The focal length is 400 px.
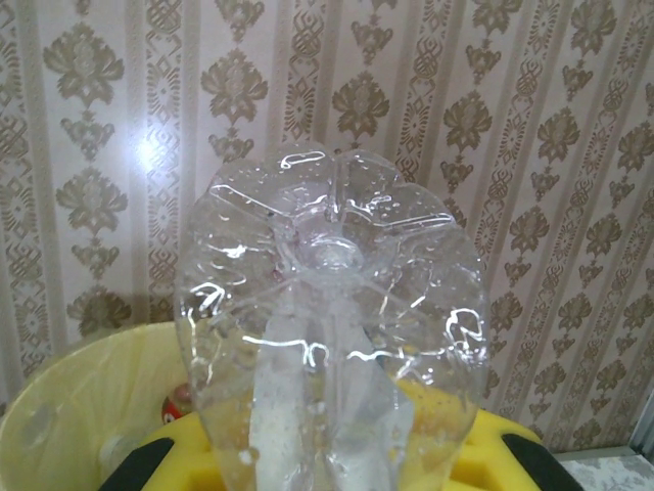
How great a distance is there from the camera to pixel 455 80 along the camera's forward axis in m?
0.472

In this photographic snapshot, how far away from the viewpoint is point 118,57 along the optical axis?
15.13 inches

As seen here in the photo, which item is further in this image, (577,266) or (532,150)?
(577,266)

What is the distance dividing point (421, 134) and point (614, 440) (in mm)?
786

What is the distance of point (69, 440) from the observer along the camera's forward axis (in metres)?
0.376

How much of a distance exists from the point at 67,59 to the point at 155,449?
1.430ft

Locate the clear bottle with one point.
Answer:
[332,327]

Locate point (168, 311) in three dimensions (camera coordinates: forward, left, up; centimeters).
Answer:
(48.8, 20.0, -8.0)

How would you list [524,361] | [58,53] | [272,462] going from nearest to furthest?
[272,462] < [58,53] < [524,361]

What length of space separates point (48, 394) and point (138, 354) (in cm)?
9.7

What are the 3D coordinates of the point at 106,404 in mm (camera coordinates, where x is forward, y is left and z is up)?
(420, 239, -169)

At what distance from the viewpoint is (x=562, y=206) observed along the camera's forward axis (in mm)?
575

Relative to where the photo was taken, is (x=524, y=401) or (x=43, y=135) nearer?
(x=43, y=135)

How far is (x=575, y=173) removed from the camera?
1.836 feet

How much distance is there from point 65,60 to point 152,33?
85 millimetres

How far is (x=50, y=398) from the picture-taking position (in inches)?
13.84

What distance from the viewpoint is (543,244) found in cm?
59.0

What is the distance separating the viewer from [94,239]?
438 mm
